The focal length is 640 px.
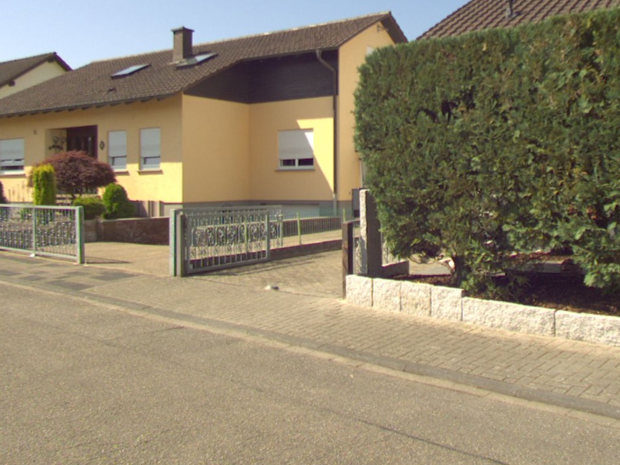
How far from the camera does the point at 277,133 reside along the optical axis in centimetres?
2138

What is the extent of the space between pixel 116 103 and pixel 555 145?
16433mm

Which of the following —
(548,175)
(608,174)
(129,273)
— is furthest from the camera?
(129,273)

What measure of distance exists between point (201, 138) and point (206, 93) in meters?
1.45

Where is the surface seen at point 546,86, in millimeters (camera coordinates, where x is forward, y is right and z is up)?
(5828, 2222, 1327)

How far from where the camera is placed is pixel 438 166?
22.2ft

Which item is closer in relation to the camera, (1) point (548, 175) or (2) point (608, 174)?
(2) point (608, 174)

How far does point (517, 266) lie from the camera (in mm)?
6708

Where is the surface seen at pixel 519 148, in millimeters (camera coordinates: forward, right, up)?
(6097, 2030, 786)

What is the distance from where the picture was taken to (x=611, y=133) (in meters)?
5.50

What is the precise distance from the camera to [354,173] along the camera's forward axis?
2072 centimetres

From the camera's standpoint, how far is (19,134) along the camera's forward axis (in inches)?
959

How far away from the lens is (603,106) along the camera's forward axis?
5571 mm

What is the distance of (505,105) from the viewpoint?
6.22 m

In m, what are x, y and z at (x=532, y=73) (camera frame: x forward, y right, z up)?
(5.97, 2.14, 1.48)

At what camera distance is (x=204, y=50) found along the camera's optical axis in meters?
25.2

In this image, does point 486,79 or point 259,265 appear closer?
point 486,79

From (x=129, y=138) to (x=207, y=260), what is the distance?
31.9 ft

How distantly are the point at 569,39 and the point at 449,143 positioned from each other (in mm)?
1554

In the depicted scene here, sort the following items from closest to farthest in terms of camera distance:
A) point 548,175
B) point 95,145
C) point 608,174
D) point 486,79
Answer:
point 608,174 < point 548,175 < point 486,79 < point 95,145

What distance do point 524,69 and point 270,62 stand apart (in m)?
16.2

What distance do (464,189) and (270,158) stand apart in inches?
603

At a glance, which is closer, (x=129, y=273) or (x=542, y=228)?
(x=542, y=228)
